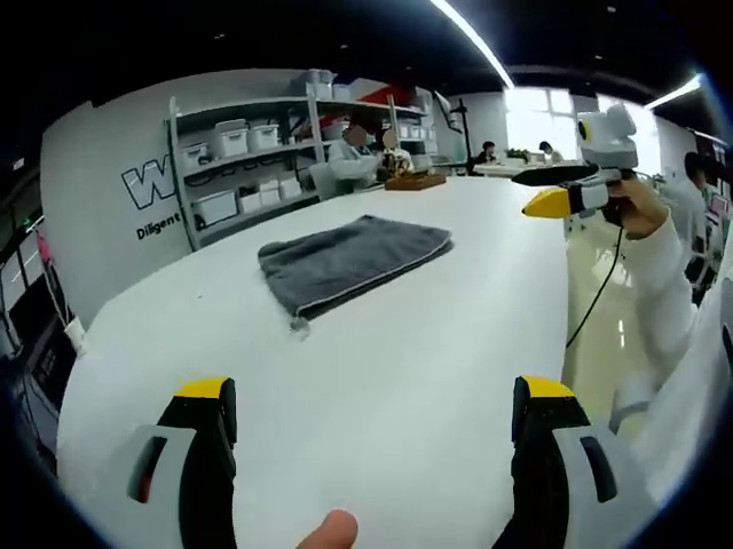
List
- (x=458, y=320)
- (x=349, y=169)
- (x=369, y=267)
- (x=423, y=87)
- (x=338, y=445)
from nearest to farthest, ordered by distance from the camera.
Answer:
(x=338, y=445)
(x=458, y=320)
(x=369, y=267)
(x=349, y=169)
(x=423, y=87)

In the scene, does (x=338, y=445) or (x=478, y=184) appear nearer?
(x=338, y=445)

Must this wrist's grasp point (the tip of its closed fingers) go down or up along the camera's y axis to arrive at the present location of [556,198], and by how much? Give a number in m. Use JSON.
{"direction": "up", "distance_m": 0.119}

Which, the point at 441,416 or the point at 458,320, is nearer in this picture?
the point at 441,416

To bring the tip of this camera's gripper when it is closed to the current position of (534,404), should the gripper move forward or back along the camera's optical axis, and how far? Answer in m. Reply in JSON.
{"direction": "back", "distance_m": 0.056}

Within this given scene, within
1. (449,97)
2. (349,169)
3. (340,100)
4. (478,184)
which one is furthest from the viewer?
(449,97)

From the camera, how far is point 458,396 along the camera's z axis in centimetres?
18.2

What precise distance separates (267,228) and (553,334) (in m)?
1.02

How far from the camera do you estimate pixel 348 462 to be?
0.14 metres

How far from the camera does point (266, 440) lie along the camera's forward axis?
0.16m

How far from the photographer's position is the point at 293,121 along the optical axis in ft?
8.63

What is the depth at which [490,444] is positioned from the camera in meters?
0.13

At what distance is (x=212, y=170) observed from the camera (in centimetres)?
206.3

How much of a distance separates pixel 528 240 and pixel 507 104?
5941mm

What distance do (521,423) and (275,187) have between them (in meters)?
2.77

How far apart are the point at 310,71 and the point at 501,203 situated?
2743mm

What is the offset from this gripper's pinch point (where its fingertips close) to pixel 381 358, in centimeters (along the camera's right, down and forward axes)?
(1.4, 3.7, 11.7)

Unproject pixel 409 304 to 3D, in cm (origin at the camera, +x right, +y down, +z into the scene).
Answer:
(5.2, 4.1, 32.1)

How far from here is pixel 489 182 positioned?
1.36 meters

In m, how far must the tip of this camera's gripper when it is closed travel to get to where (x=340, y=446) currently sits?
0.09

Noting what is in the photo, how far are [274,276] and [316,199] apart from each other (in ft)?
9.38

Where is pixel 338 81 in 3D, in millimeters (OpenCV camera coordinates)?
(-532, -3162, 3029)

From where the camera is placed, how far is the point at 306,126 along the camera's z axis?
2749 millimetres

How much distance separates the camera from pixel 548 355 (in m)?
0.19

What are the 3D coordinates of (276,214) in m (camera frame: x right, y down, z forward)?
(-1.135, -0.724, 2.712)

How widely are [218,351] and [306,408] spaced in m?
0.17

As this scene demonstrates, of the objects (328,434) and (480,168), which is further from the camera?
(480,168)
